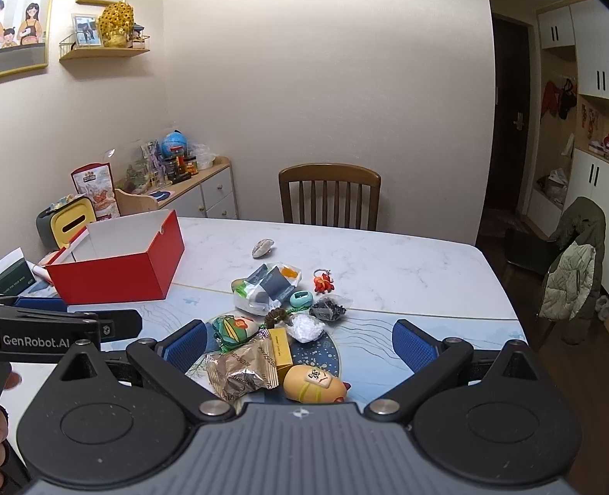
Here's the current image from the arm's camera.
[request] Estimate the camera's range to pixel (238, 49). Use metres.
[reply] The depth is 1.140 m.
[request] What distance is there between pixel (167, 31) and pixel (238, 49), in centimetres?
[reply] approx 48.1 cm
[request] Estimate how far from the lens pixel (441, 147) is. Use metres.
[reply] Somewhere near 1.180 m.
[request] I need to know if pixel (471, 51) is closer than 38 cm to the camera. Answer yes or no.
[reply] no
